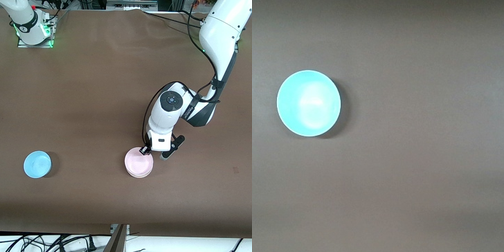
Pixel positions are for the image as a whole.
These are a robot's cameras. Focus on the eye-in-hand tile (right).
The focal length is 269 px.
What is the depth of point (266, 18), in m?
0.518
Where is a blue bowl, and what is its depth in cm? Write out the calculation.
Location: (309, 105)
Endpoints: (308, 70), (308, 136)
Size in pixels = 136 − 70 = 66 px
Actual size ≈ 12.2 cm
Depth = focal length × actual size / size in pixels = 269 × 12.2 / 66 = 49.7 cm
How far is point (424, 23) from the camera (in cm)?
49.9
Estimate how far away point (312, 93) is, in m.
0.526
